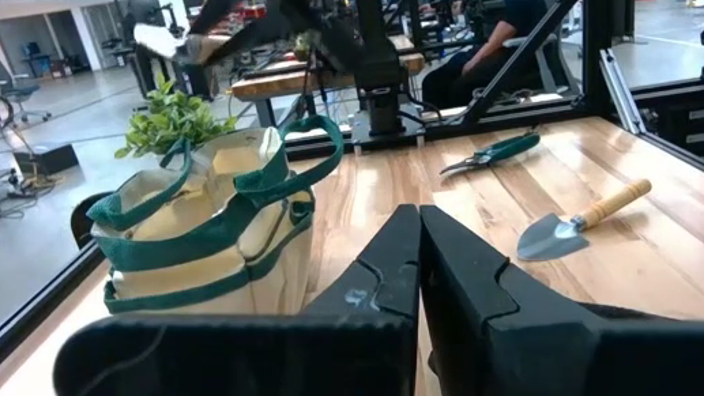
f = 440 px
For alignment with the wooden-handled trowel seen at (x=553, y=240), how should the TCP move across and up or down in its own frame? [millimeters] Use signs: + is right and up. 169, -181
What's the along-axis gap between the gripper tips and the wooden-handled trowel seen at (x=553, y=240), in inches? 11.9
